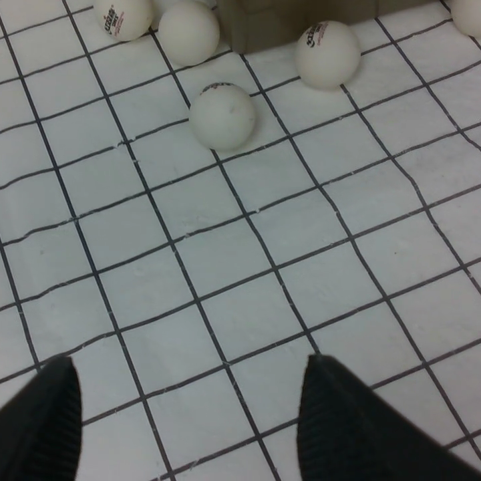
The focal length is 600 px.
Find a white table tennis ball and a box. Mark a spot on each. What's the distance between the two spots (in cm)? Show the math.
White table tennis ball: pixel (329, 44), depth ~ 36.4 cm
Box: pixel (263, 24), depth ~ 37.4 cm
Gap across the image ~ 4.1 cm
Depth gap = 37.4 - 36.4 = 1.0 cm
Distance = sqrt(gap across the image**2 + depth gap**2) = sqrt(4.1**2 + 1.0**2) = 4.2 cm
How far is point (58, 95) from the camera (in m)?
0.407
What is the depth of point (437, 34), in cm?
40.6
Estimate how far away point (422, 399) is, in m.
0.310
